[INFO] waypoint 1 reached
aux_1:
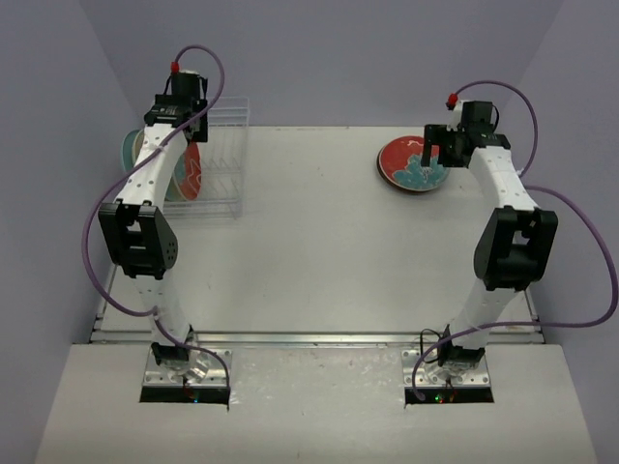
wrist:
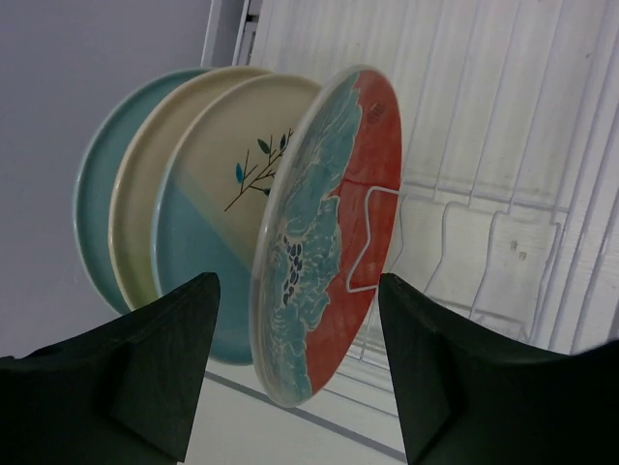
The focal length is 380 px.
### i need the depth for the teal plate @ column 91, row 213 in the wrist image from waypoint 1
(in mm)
220 mm.

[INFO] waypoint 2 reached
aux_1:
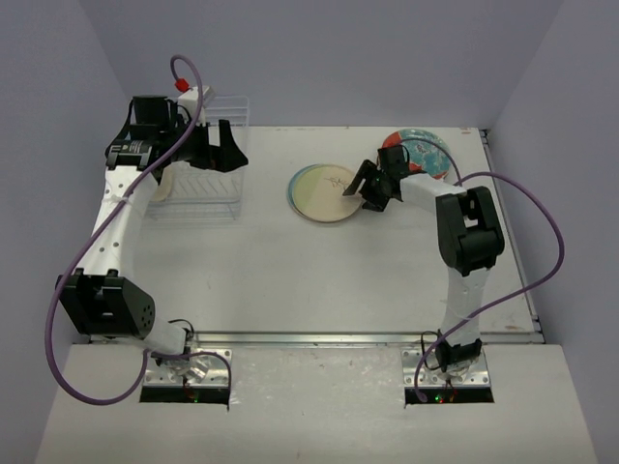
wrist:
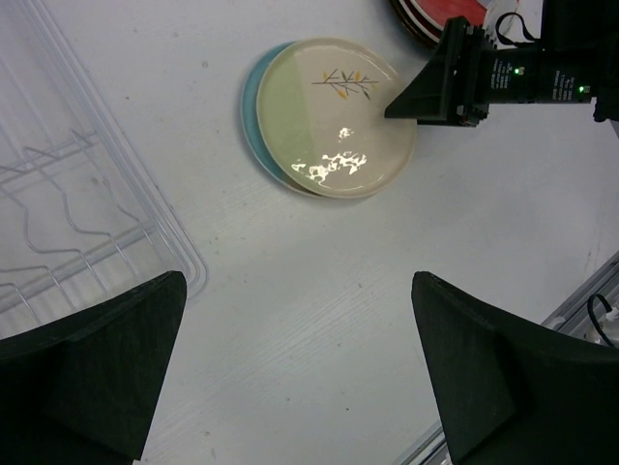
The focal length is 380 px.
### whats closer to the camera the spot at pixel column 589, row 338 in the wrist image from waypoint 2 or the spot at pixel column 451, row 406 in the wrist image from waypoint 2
The spot at pixel column 451, row 406 in the wrist image from waypoint 2.

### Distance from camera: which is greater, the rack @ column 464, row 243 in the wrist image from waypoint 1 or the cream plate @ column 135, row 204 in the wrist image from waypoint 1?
The rack.

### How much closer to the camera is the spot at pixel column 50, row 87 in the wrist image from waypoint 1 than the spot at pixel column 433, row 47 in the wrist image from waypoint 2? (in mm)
251 mm.

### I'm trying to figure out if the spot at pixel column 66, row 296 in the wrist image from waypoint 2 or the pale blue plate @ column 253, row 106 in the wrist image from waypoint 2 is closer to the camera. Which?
The spot at pixel column 66, row 296 in the wrist image from waypoint 2.

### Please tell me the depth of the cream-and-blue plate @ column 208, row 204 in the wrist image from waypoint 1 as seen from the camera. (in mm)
225 mm.

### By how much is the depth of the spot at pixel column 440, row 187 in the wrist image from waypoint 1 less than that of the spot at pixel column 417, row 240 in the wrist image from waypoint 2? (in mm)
172 mm.

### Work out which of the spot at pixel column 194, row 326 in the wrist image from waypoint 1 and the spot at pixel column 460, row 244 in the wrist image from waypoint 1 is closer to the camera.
The spot at pixel column 194, row 326 in the wrist image from waypoint 1.

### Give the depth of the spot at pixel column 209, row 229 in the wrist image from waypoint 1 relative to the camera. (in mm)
229 mm.

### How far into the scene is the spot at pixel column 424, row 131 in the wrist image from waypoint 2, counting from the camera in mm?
536 mm.

